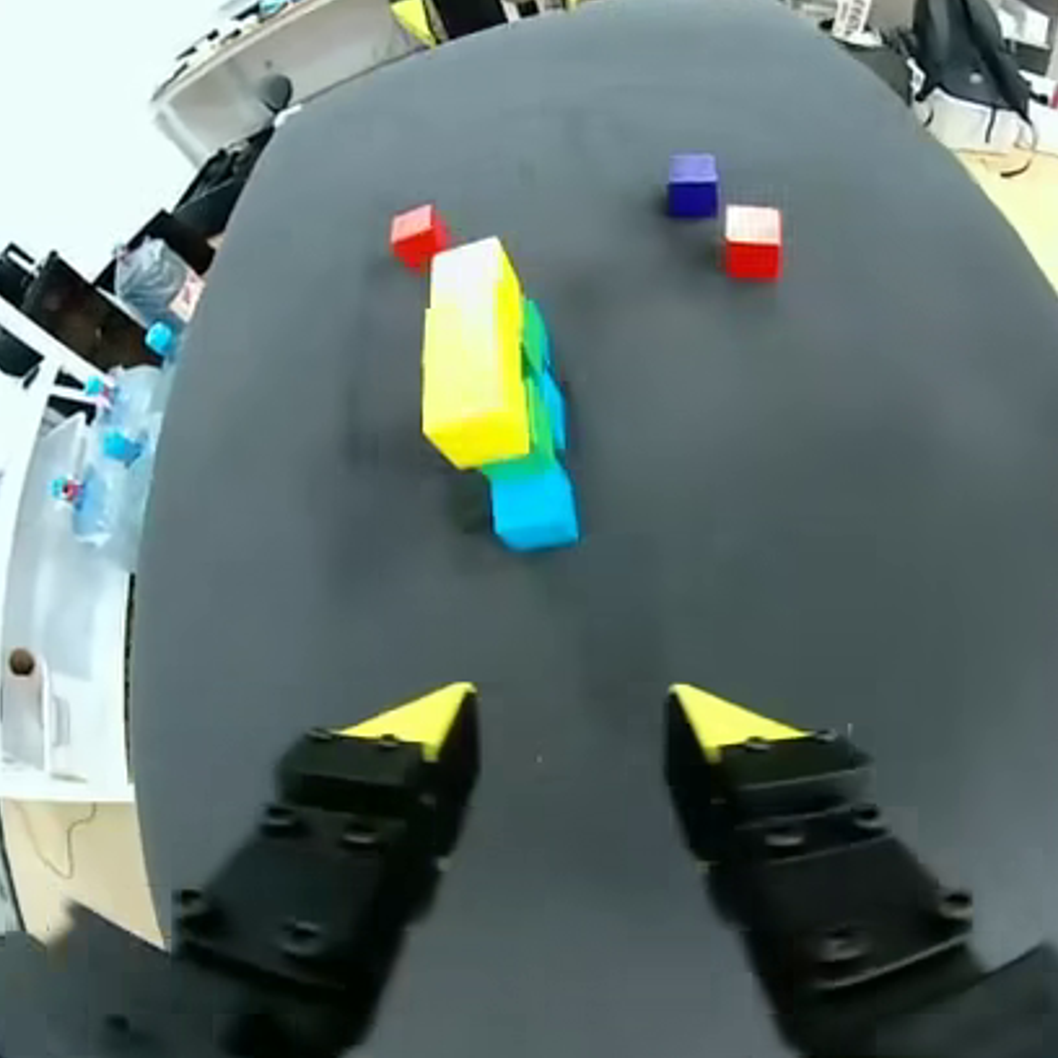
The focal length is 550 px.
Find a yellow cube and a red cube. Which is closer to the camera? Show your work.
Yellow cube: at (473, 364), depth ~ 19.2 cm
Red cube: at (748, 226), depth ~ 26.3 cm
Depths: 19.2 < 26.3
Closer: yellow cube
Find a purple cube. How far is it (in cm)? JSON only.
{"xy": [691, 195], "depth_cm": 29.6}
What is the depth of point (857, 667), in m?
0.204
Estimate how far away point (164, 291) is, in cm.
149.1
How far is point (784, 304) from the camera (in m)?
0.276
